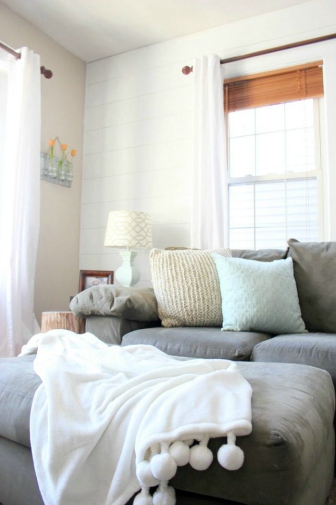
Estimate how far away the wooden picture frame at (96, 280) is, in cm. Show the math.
Endpoints: (79, 281), (113, 282)
Real span ≈ 31.6 cm
Span in pixels = √((113 - 79)² + (282 - 281)²) = 34 px
Focal length ≈ 420 px
Distance from the camera = focal length · real span / span in pixels = 420 · 31.6 / 34 = 390.4 cm
